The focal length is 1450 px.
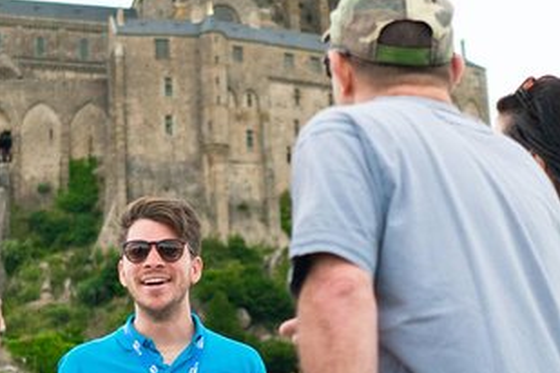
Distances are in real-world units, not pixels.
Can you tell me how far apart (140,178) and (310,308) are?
55343 millimetres

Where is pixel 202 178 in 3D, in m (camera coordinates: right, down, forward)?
(-3.15, -0.33, 58.61)

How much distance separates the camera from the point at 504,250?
11.4ft

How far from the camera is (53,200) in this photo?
5901 cm

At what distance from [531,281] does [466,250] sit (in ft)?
0.71

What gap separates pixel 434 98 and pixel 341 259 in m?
0.64

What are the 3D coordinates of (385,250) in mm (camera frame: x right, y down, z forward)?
(247, 152, 3417)

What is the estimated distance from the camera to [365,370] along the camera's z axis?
3.22 meters

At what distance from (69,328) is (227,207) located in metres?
10.1

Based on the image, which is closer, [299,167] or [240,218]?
[299,167]

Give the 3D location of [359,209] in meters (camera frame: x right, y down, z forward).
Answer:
(0.18, 0.05, 3.36)

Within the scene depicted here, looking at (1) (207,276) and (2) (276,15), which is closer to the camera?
(1) (207,276)

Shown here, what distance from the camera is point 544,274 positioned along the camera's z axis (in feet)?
11.6

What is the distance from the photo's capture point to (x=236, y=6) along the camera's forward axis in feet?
219

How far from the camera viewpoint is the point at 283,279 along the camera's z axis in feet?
175

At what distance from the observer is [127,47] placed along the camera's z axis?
197 ft

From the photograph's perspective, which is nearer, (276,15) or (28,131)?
(28,131)

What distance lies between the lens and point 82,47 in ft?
225

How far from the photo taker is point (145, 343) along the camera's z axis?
5.64 metres

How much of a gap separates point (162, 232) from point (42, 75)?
6213 centimetres

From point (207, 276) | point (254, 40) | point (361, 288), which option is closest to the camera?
point (361, 288)

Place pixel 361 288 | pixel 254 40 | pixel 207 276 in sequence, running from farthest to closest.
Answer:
pixel 254 40
pixel 207 276
pixel 361 288

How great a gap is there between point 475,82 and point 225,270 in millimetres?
20544
